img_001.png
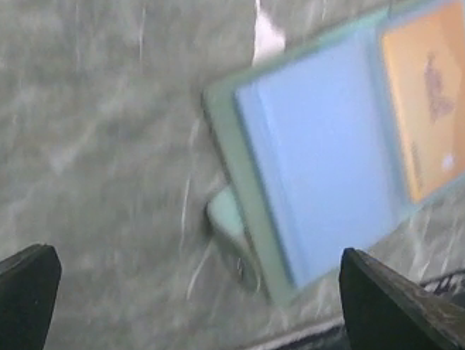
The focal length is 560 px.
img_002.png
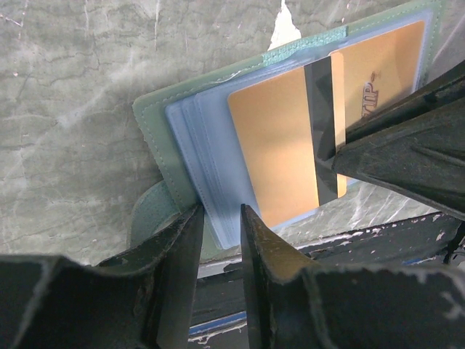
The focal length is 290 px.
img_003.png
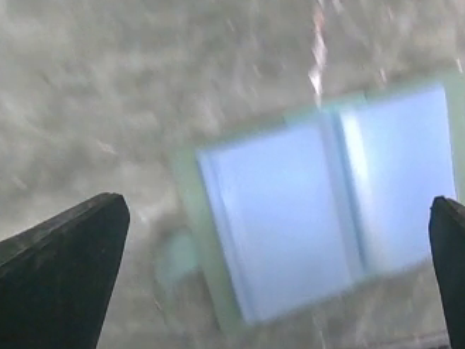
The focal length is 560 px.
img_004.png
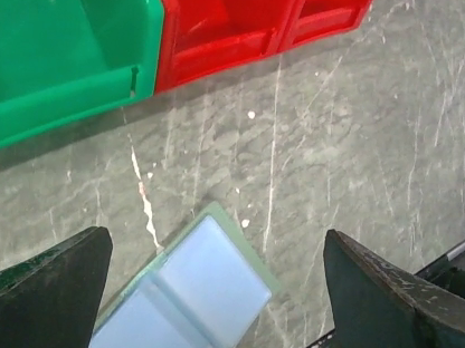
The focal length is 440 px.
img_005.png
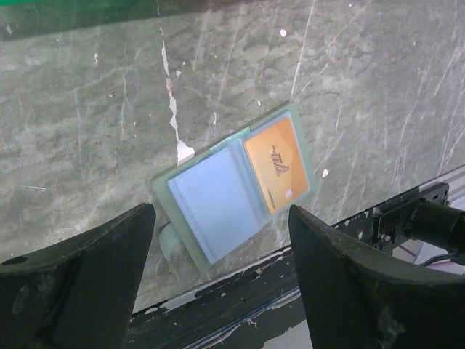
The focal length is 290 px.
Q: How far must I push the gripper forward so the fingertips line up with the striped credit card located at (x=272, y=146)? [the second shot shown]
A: 19 mm
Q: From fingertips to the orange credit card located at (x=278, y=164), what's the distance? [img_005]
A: 143 mm
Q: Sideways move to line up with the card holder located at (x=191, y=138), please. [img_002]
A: left 19 mm
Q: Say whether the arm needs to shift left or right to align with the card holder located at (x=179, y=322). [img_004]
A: left
